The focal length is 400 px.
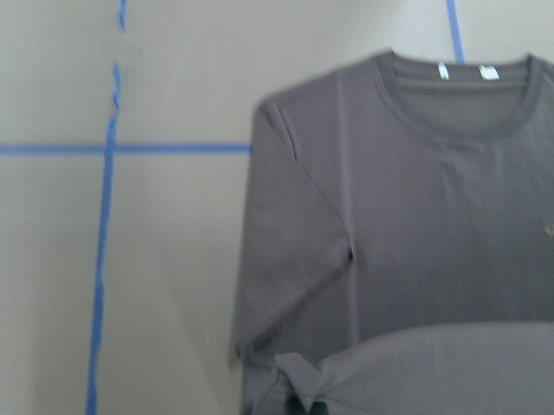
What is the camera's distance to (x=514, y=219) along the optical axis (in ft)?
1.40

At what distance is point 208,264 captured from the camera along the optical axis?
411mm

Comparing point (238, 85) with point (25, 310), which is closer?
point (25, 310)

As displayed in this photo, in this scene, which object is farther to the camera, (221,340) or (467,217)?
(467,217)

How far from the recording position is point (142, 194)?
42.6 cm

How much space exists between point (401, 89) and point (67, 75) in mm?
380

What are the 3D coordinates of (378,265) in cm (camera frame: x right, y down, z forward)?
(10.3, 5.7, 41.2)

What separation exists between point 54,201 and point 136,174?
0.09 meters

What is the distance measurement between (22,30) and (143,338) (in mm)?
381

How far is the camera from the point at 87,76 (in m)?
0.46

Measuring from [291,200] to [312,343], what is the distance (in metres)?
0.15

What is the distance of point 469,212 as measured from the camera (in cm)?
42.8

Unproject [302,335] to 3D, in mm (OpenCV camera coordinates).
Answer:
(25, 123, 396)

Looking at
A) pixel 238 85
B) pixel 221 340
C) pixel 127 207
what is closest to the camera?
pixel 221 340

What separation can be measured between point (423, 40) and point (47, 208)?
0.47 m

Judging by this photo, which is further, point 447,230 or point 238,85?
point 238,85

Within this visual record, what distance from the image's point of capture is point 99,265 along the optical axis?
0.41 meters

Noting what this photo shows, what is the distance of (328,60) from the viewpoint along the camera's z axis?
18.48 inches

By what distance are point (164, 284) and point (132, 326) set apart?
0.164 feet

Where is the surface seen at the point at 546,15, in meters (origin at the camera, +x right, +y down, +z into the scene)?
(0.334, -0.242, 0.495)

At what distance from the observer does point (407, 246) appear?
0.42 meters

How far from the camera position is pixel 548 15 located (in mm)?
495

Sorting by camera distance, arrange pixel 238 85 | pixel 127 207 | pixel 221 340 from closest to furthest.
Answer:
pixel 221 340
pixel 127 207
pixel 238 85
